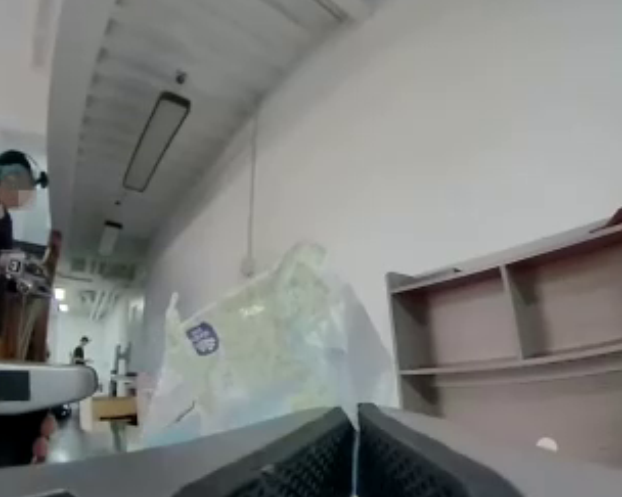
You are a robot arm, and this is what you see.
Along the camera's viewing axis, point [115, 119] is 212 centimetres out.
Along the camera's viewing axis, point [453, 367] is 72 centimetres out.
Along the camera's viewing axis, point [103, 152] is 240 centimetres out.
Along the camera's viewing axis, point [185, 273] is 265 centimetres out.
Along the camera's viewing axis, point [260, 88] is 207 centimetres out.
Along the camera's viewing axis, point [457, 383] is 76 centimetres out.
